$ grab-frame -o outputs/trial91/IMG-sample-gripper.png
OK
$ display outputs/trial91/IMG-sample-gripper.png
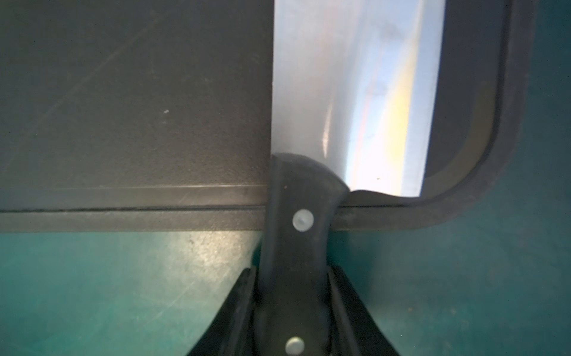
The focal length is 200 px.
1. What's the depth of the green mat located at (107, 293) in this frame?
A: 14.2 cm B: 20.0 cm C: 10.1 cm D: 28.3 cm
C
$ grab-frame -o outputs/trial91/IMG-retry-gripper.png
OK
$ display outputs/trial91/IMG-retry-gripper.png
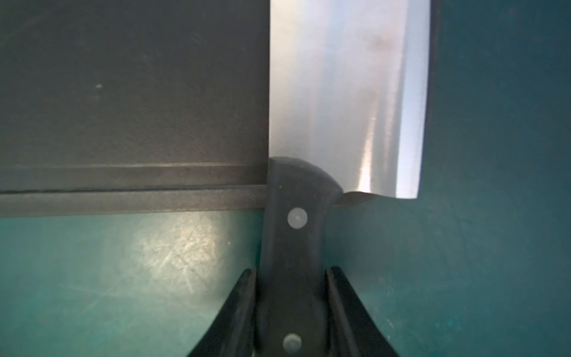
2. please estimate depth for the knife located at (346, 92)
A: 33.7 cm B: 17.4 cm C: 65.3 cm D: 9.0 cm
D
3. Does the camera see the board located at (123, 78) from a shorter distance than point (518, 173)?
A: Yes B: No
A
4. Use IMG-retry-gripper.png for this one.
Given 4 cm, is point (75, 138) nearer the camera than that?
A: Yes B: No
B
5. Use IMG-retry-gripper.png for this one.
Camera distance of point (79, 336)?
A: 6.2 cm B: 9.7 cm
B
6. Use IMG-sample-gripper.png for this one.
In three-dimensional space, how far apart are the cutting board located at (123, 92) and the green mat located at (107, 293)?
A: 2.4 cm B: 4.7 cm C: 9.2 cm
C
